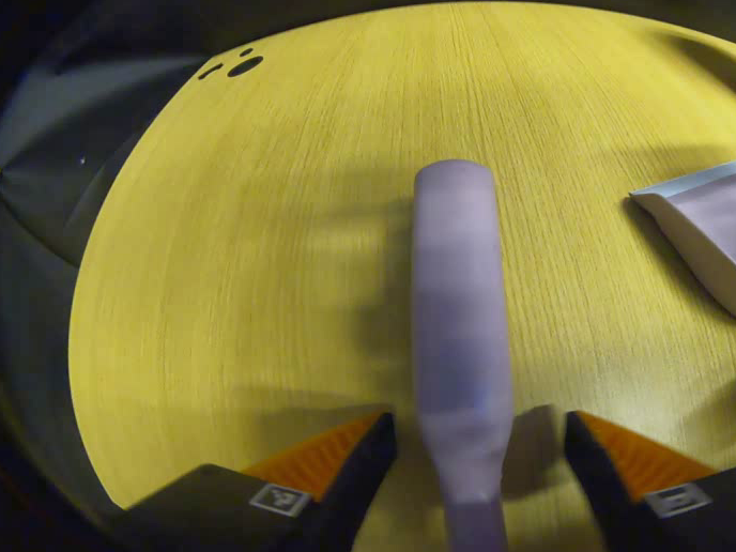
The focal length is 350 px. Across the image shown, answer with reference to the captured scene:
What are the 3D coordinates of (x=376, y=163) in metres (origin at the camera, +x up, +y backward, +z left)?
(0.067, -0.173, -0.002)

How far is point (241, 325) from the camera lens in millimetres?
160

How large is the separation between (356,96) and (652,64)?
244mm

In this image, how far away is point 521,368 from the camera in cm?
11.7

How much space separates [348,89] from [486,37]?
0.125 meters

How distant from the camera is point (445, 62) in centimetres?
19.6

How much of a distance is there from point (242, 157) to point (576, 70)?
0.240m

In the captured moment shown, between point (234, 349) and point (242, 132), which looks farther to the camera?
point (242, 132)

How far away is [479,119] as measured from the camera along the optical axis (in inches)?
6.58

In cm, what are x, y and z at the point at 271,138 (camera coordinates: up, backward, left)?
(10.0, -20.6, 7.0)

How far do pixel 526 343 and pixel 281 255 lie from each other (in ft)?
0.399

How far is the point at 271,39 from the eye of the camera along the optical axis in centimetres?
29.8

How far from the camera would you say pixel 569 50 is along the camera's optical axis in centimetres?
17.6

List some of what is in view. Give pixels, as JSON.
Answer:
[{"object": "broom", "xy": [458, 304]}]

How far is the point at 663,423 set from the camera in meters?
0.088

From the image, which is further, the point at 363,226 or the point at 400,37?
the point at 400,37

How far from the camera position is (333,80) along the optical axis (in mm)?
217
